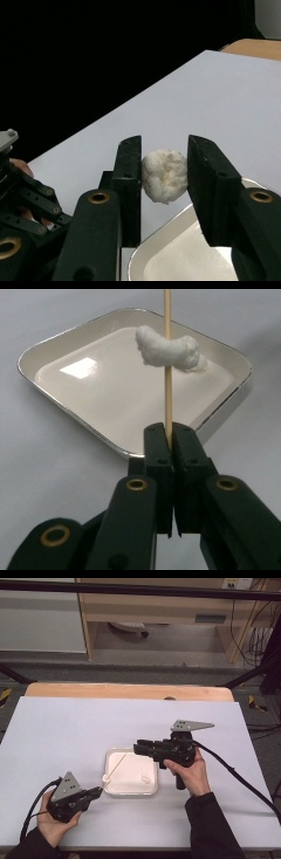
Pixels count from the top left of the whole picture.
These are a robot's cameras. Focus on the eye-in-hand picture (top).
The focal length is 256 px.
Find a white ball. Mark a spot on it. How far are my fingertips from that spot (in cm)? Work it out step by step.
Where the fingertips would meet: pixel (163, 155), depth ≈ 11.2 cm
White ball: pixel (164, 176), depth ≈ 9.2 cm
Ahead = object depth - fingertip depth = 9.2 - 11.2 = -2.0 cm
Right of the fingertips ≈ -0.1 cm
Down from the fingertips ≈ 0.6 cm
Total distance = √(ahead² + right² + down²) = √((-2.0)² + (-0.1)² + 0.6²) = 2.1 cm
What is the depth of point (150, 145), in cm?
39.5
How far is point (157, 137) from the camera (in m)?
0.404
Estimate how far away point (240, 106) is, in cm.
37.6
